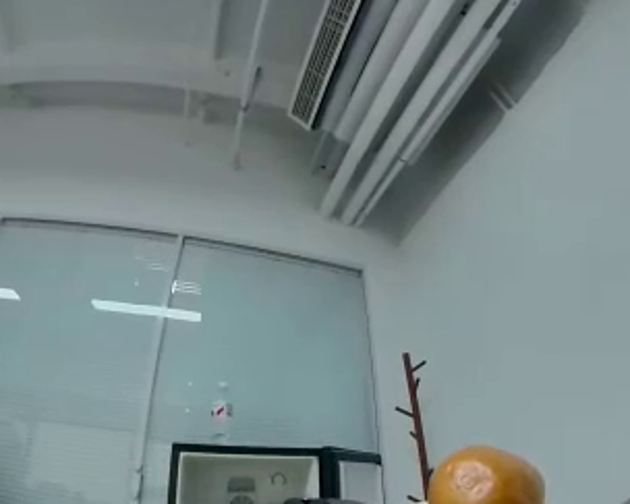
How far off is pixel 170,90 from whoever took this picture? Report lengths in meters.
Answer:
2.232
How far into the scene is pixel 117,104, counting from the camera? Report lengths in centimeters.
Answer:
223.2
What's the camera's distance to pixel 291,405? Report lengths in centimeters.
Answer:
127.0
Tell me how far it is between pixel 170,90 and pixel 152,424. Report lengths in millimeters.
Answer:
2292
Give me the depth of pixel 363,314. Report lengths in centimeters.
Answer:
172.3
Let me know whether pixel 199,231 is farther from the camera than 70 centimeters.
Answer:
Yes.
